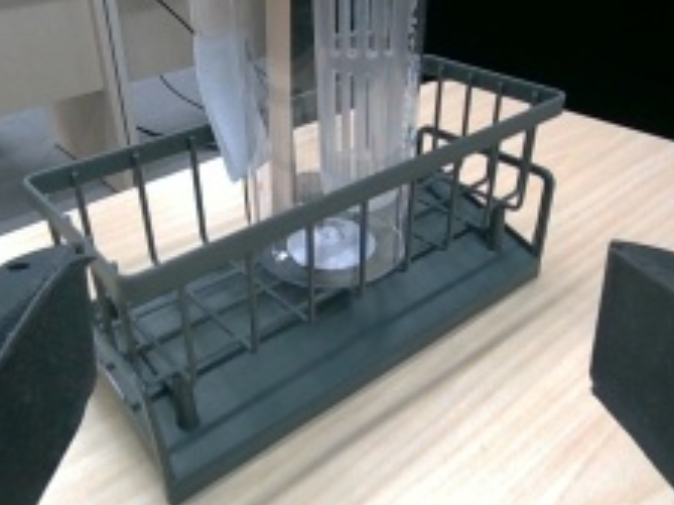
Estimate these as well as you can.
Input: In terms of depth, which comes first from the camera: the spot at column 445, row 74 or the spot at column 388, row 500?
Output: the spot at column 388, row 500
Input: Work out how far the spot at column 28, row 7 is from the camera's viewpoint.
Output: The spot at column 28, row 7 sits about 1.41 m away.
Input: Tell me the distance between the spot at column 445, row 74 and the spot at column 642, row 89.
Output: Around 0.56 m.
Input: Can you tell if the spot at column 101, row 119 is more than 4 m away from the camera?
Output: no
